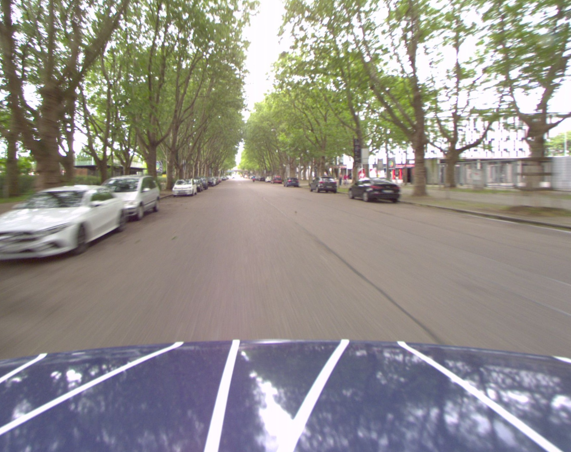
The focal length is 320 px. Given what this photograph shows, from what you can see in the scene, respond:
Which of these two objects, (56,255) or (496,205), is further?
(496,205)

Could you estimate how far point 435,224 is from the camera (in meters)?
11.5

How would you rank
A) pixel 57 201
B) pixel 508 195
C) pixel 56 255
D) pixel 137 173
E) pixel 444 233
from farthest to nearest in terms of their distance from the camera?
pixel 137 173, pixel 508 195, pixel 444 233, pixel 57 201, pixel 56 255

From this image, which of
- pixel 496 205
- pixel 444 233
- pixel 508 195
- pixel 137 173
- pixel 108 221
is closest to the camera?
pixel 108 221

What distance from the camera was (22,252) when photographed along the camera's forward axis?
5325mm

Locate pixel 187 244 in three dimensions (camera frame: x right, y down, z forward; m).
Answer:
(-2.50, 0.46, 7.92)

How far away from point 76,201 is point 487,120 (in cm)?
3093

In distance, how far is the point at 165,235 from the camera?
29.6ft

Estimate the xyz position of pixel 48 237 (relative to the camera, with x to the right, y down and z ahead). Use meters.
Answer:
(-4.54, 0.25, 5.63)

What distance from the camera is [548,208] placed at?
14.4 m

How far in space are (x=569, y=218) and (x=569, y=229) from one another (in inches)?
95.0

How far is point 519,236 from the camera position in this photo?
9.67 m

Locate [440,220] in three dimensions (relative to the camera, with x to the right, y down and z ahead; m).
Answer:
(5.36, -0.30, 12.60)

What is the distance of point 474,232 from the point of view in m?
10.1

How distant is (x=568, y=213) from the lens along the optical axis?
13.0m

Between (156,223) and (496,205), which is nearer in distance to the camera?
(156,223)

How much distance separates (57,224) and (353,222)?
8.80m

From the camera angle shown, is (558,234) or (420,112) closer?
(558,234)

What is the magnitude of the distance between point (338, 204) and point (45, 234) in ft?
47.0

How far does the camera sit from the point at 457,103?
28.3m

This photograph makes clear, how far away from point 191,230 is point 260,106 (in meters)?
55.9

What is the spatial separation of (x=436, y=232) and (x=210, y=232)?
6.43 m

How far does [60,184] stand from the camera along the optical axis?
1087 cm
